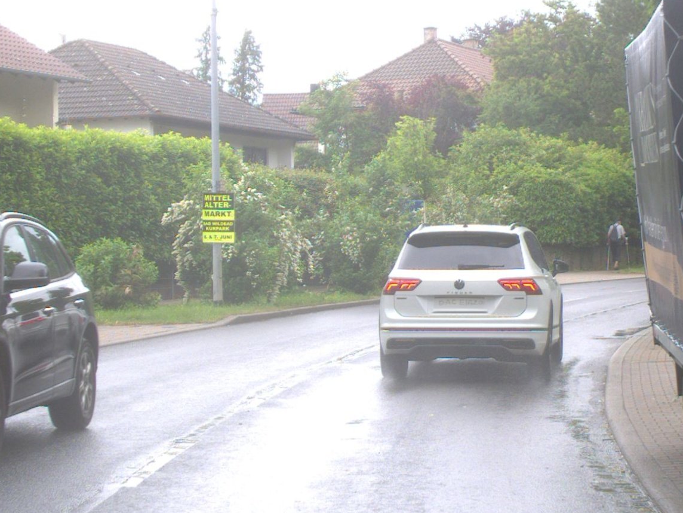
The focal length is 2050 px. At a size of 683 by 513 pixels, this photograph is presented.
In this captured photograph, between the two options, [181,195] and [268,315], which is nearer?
[268,315]

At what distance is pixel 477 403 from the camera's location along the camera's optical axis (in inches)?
738

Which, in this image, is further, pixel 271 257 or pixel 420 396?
pixel 271 257

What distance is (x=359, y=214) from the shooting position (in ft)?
161

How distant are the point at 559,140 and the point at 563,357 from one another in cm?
4411

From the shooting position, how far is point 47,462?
538 inches

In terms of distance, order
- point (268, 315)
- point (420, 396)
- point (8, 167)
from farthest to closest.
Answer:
point (8, 167), point (268, 315), point (420, 396)

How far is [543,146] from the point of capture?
215 feet

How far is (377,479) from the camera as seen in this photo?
1313 centimetres

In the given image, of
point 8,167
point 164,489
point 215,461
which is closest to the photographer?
point 164,489

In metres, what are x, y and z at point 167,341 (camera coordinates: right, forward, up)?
(-2.38, 28.05, -1.15)

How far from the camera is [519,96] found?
78.6 metres

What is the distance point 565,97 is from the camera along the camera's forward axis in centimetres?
7929

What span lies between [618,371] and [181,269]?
20.5 m

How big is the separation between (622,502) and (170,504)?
2712mm

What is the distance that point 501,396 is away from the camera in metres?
19.8

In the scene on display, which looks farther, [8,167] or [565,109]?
[565,109]

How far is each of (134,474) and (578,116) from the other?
6723 cm

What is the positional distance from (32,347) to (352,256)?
29.3m

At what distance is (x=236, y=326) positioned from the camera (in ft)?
104

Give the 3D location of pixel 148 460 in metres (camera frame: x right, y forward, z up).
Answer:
(-1.28, 13.61, -1.35)

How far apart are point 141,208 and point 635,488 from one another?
27.9m

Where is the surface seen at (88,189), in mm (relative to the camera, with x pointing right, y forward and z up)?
(-4732, 38321, 1246)
